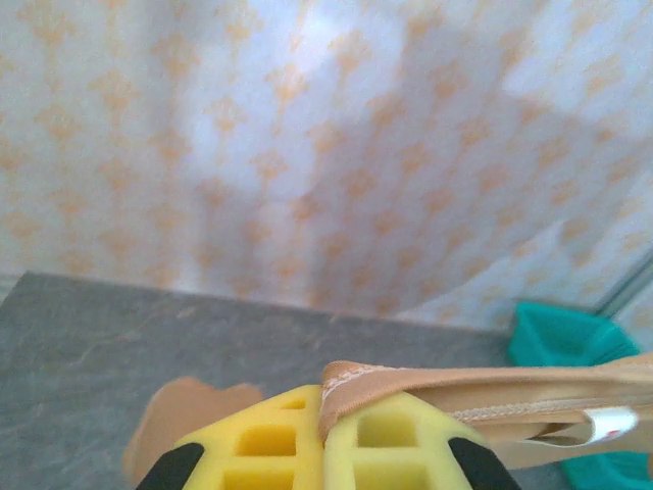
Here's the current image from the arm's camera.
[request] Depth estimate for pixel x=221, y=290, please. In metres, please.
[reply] approx. 0.743m
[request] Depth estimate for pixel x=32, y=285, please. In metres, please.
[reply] approx. 0.656m
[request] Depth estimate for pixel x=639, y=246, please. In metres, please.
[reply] approx. 0.778m
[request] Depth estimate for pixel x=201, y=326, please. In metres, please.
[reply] approx. 0.686m
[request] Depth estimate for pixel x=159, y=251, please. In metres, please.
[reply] approx. 0.677m
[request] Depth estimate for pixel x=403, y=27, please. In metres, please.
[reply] approx. 0.501m
